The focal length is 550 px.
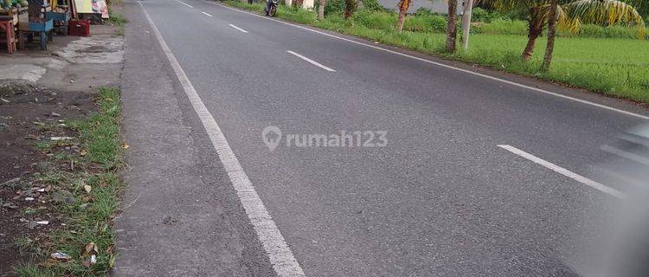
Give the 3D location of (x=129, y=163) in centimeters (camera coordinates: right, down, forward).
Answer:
(-182, 23, 509)

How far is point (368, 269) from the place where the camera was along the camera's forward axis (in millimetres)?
3350

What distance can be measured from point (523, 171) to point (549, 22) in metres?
8.28

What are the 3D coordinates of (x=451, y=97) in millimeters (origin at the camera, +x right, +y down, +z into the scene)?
(1999, -648, 8602)

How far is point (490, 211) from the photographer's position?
4230 mm

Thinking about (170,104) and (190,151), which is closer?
(190,151)

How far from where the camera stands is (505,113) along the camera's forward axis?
24.9 feet

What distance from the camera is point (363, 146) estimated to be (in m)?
5.91

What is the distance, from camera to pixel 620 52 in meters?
27.0

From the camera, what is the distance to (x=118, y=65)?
10594 mm

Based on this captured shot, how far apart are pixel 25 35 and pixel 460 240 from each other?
12190mm

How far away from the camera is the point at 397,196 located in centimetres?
452

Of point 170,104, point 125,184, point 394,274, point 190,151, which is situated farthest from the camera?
point 170,104

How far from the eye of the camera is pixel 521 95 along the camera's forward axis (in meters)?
9.04

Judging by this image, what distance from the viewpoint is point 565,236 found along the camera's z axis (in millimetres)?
3830

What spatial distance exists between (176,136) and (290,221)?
2500 mm

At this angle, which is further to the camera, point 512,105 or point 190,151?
point 512,105

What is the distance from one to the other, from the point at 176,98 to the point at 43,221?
13.8 ft

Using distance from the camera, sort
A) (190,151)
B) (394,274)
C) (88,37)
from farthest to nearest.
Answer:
(88,37)
(190,151)
(394,274)

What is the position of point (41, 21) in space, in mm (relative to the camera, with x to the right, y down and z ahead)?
(-6171, -2561, 11914)

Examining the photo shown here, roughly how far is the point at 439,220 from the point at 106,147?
3.26 meters

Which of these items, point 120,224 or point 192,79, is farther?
point 192,79

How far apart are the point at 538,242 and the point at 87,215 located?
316 centimetres
